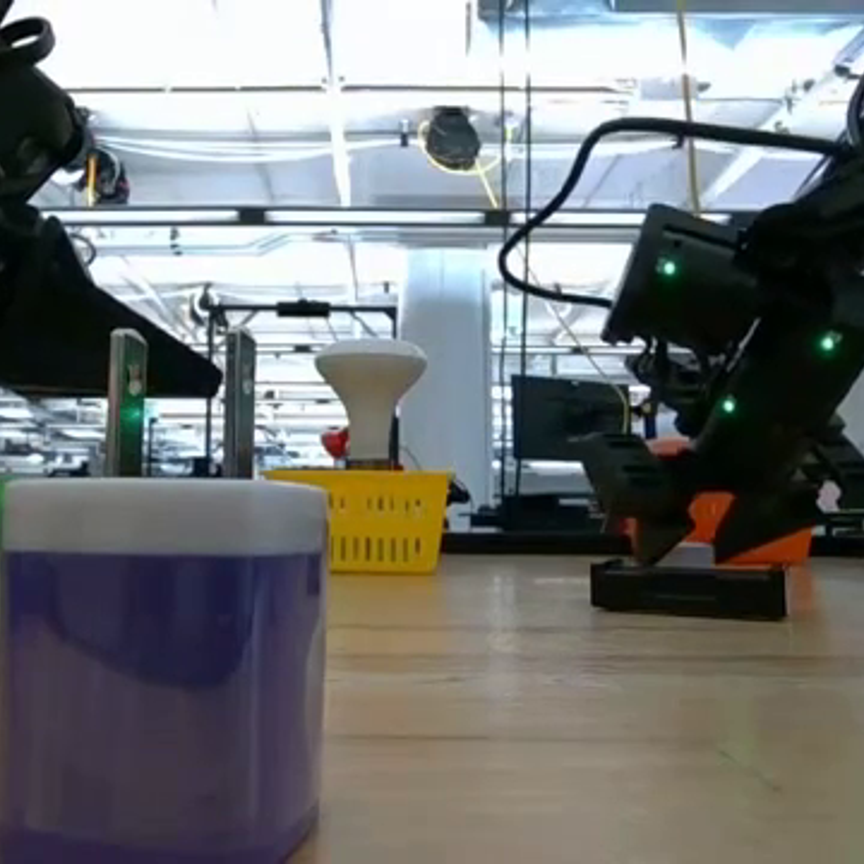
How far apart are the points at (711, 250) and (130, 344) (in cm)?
29.3
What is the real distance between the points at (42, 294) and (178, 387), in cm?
5.5
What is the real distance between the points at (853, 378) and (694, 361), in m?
0.114
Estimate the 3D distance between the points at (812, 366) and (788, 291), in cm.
3.9
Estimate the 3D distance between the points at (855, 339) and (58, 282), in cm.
35.6
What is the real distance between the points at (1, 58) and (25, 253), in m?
0.074
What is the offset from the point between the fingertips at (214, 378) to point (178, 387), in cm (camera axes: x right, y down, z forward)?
-1.1, 0.4, -1.2
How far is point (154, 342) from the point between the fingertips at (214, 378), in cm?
2.7
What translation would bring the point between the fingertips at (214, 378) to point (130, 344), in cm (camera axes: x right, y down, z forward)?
-2.6, -1.1, -1.9
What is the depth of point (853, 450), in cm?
48.0
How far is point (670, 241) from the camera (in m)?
0.402
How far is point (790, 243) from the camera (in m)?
0.387
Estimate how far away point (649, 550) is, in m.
0.495
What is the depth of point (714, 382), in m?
0.451
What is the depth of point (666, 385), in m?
0.476
